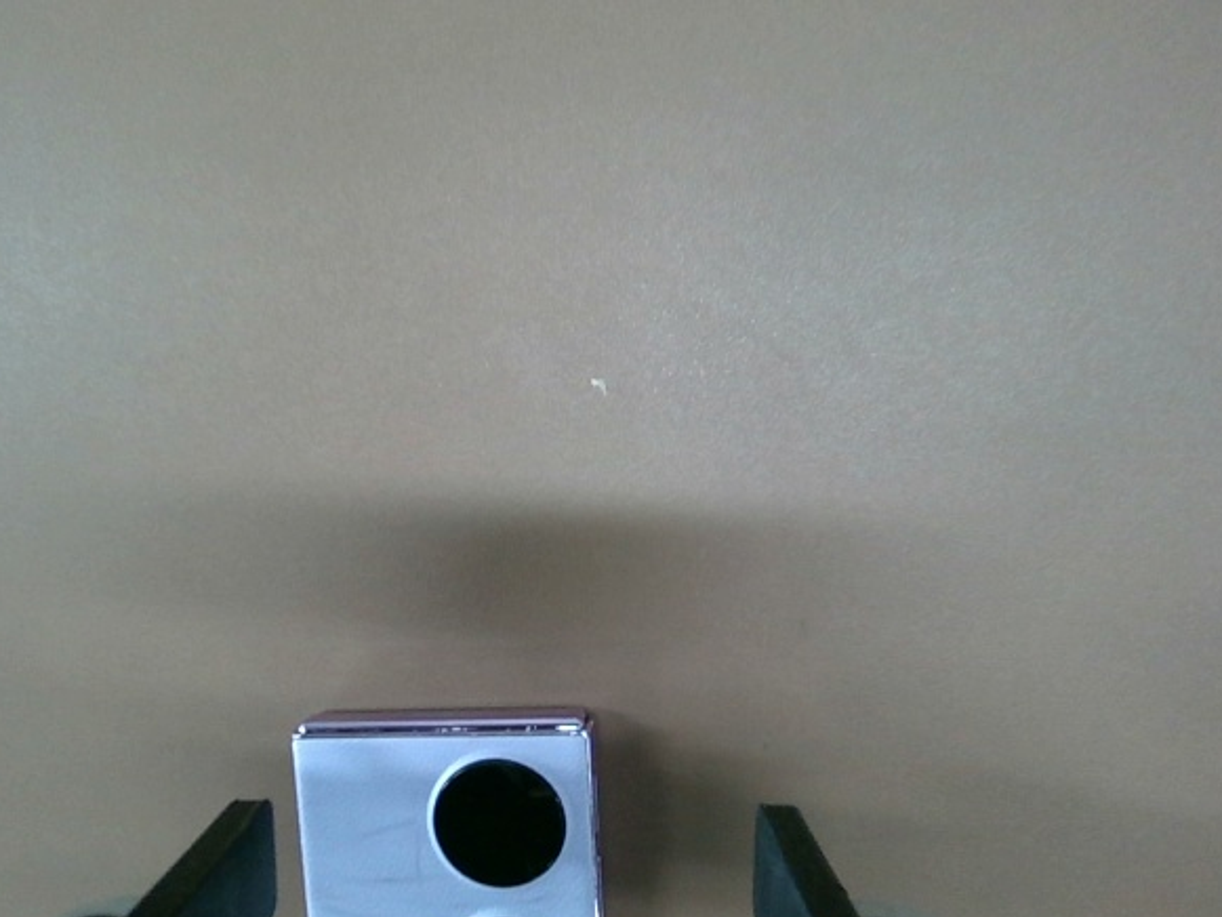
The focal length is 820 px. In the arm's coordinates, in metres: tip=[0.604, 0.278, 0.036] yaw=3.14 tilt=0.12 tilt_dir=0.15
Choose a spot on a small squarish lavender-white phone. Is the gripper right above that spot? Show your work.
Small squarish lavender-white phone: pixel (446, 821)
Spot straight below the gripper: (537, 767)
Gap right in the image ≈ -0.022 m
Gap up in the image ≈ -0.014 m
Image right, in the arm's axes = (cos(yaw), sin(yaw)) = (cos(3.14), sin(3.14)) = (-1.000, 0.002)
Image up, in the arm's axes = (-sin(yaw), cos(yaw)) = (-0.002, -1.000)
Move = gap right × image right + gap up × image up = -0.022 × (-1.000, 0.002) + (-0.014) × (-0.002, -1.000) = (0.022, 0.014) m
Goal = tip + move = (0.604, 0.278) + (0.022, 0.014) = (0.626, 0.292) m
Length of the move = √(0.022² + 0.014²) = 0.026 m
Lined up (within 0.02 m)? 0.026 ≥ 0.02, so no
